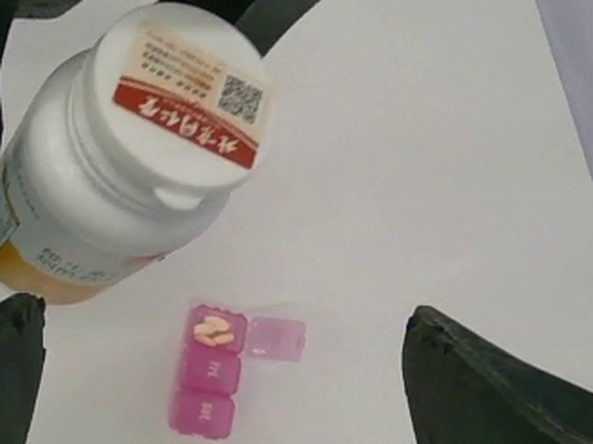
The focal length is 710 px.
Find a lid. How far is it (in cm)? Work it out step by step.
Pixel: (177, 90)
Endpoints: (108, 31), (249, 172)
Apparent size = √((249 - 108)² + (172 - 31)²) = 199 px
Physical size ≈ 3.8 cm
Distance from the camera = focal length · physical size / apparent size = 710 · 3.8 / 199 = 13.6 cm
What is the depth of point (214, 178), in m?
0.135
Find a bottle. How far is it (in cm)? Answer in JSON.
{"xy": [132, 148], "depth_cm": 12.8}
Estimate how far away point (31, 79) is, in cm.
48.9
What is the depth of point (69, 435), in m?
0.445
